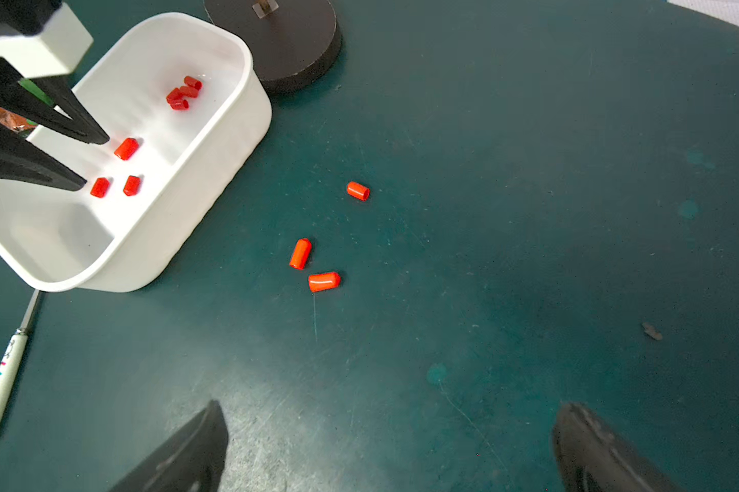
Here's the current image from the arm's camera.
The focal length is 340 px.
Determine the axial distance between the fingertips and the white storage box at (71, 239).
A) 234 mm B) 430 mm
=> A
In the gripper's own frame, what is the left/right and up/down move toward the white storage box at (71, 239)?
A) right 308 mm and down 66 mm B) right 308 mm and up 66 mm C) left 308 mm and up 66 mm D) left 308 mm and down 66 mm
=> D
